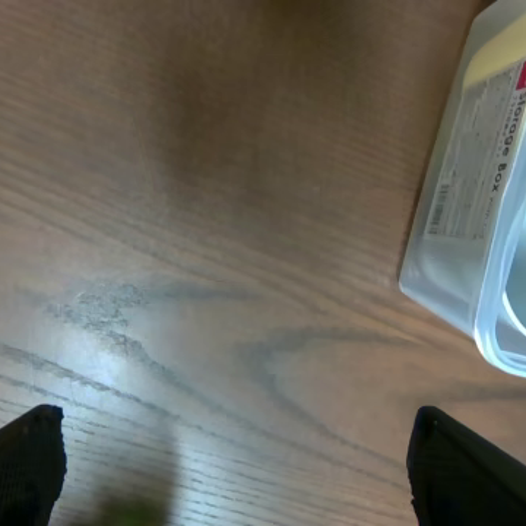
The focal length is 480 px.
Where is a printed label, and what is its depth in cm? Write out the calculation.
Position in the image: (487, 124)
Edge pixels: (456, 237), (503, 70)
Size in pixels = sqrt((503 - 456)^2 + (237 - 70)^2) = 173 px
Actual size: about 7.5 cm
Distance from the camera = focal length * actual size / size in pixels = 480 * 7.5 / 173 = 20.8 cm
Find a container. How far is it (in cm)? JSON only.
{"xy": [494, 159], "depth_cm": 19.0}
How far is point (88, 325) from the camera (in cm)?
26.1
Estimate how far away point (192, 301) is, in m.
0.266
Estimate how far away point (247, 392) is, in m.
0.277
